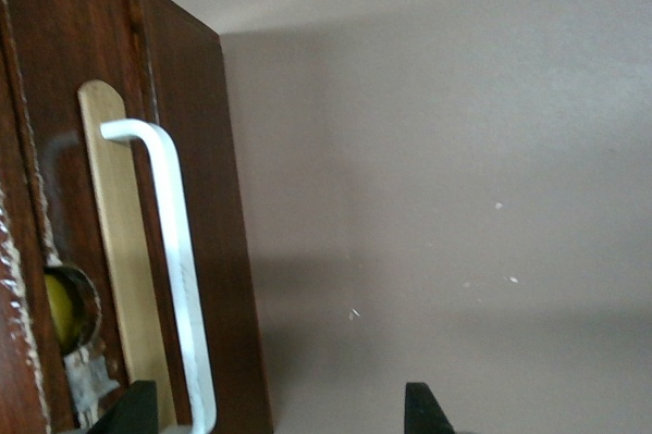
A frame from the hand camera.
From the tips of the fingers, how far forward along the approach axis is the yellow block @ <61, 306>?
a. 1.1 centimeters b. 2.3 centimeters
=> a
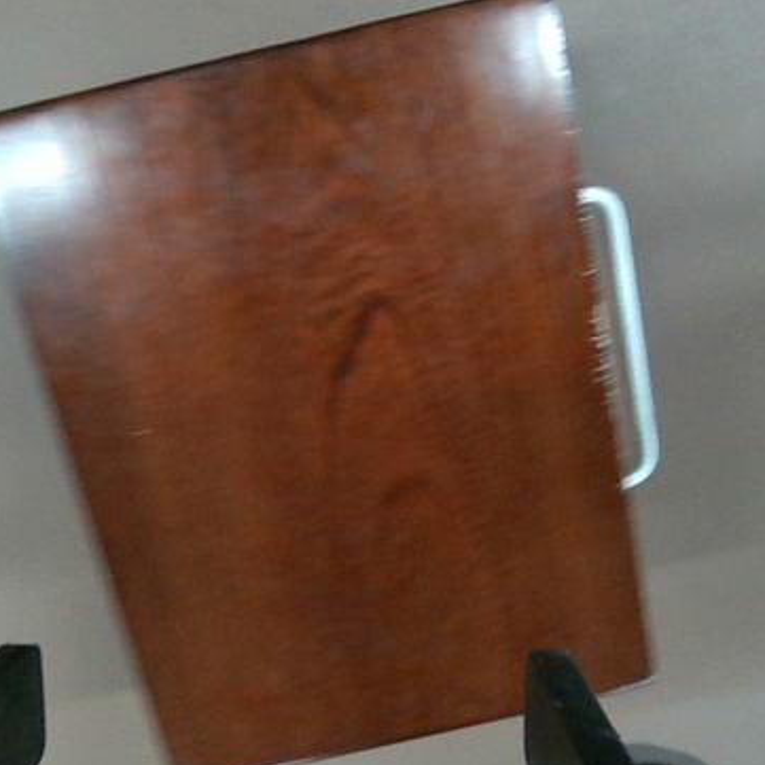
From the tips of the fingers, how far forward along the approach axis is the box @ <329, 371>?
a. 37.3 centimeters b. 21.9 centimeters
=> b
